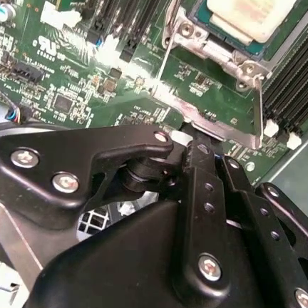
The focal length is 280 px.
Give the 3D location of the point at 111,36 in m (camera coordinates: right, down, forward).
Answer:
(-0.024, -0.066, 0.158)

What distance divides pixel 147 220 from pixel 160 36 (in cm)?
13.0

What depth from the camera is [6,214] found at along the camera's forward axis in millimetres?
69

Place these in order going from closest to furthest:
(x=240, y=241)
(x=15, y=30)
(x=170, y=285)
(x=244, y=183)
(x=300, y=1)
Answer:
(x=170, y=285) → (x=240, y=241) → (x=244, y=183) → (x=300, y=1) → (x=15, y=30)

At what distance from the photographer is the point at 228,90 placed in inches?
7.35

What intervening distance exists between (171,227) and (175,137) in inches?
2.43

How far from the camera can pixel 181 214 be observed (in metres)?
0.080

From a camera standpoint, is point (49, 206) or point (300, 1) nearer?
point (49, 206)

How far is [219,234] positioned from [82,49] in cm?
15.1

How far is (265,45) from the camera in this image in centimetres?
16.4

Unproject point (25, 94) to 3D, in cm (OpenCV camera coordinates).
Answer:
(-8.8, -4.1, 20.2)

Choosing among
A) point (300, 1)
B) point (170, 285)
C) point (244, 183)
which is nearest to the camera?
point (170, 285)

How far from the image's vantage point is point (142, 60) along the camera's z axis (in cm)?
18.0

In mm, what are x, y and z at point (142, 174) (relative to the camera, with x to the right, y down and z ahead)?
(-4, 8, 111)

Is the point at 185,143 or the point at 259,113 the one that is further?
the point at 259,113

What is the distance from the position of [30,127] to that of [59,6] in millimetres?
96

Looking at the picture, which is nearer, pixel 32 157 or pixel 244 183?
pixel 32 157

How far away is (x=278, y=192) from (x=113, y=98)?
4.98 inches

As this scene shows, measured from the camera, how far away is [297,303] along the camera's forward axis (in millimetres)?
62

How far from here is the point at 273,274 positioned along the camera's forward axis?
0.224 feet

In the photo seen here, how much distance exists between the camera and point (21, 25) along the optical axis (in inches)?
6.89

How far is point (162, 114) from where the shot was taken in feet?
0.660
